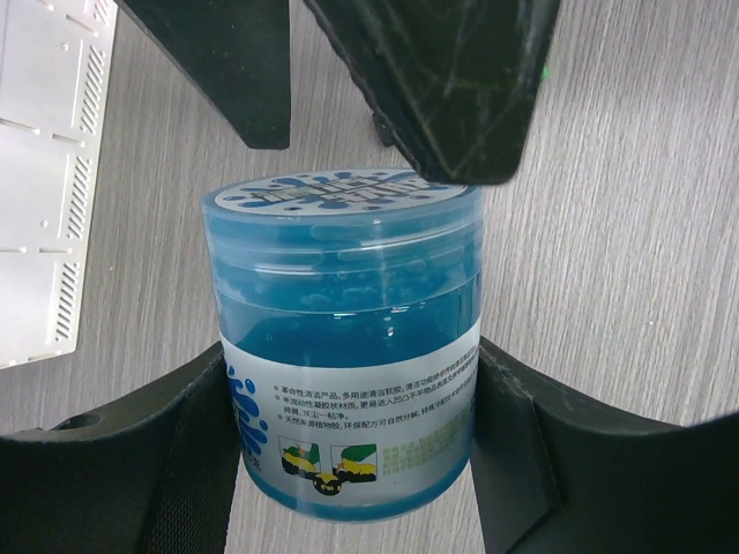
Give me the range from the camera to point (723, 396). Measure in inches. 10.2 in
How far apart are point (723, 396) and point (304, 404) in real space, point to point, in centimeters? 27.9 cm
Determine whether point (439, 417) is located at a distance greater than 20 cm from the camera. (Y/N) N
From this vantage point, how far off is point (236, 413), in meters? 0.110 m
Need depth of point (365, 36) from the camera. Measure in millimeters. 46 mm
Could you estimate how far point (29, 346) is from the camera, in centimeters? 32.1 cm
